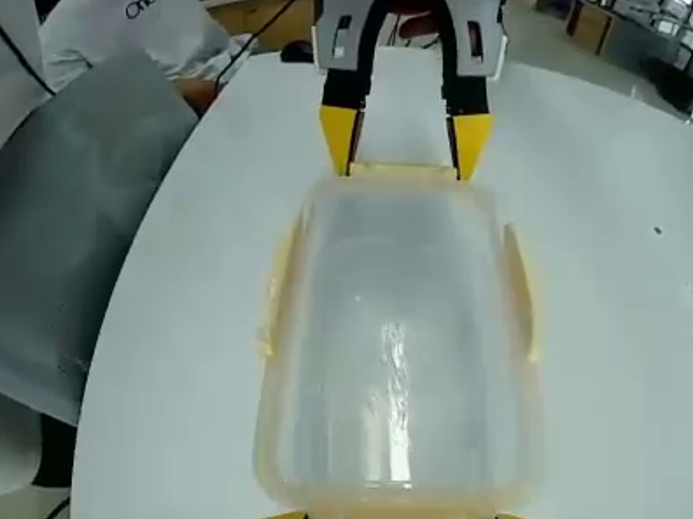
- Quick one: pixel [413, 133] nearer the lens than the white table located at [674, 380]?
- no
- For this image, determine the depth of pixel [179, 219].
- Maybe 349 millimetres.
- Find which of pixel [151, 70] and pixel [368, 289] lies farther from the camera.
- Pixel [151, 70] is more distant.
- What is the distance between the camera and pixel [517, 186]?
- It's 362 millimetres away.
